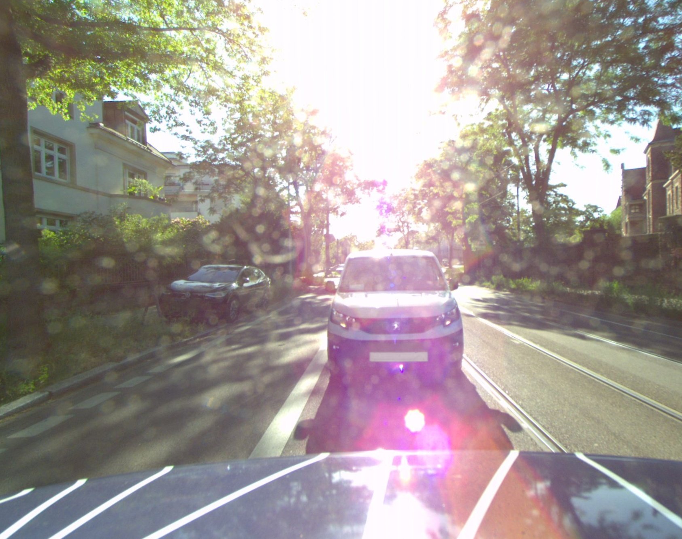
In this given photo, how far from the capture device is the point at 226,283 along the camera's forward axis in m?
11.3

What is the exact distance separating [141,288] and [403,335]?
40.9 feet

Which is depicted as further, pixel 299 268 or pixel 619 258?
pixel 299 268

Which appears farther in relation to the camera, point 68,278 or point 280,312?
point 280,312

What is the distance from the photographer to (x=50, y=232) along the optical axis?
56.5ft

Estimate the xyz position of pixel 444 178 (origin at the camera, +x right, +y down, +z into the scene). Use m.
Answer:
(7.25, -6.23, 24.56)

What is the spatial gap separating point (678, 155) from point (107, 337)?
20.4 meters

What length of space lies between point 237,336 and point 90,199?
46.7 feet

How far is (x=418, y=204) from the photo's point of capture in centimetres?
4740

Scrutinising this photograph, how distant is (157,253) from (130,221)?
4.05 m

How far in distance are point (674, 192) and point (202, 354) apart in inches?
2216

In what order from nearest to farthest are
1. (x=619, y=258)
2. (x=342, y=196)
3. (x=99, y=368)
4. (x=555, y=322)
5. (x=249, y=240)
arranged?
(x=99, y=368)
(x=555, y=322)
(x=619, y=258)
(x=249, y=240)
(x=342, y=196)

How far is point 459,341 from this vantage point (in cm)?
441

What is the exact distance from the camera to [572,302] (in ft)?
38.9

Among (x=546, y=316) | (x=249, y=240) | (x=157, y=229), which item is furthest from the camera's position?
(x=249, y=240)

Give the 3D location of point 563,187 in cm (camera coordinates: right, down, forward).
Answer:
(2702, -990, 4101)

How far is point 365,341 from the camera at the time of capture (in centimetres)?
422

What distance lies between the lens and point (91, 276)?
12183 mm

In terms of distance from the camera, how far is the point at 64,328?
6456 millimetres

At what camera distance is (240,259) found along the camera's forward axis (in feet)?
93.6

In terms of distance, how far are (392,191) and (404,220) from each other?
8355mm

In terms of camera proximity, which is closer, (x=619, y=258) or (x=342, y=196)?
(x=619, y=258)

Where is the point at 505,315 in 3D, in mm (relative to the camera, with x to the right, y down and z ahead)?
(5073, 1416, 10653)
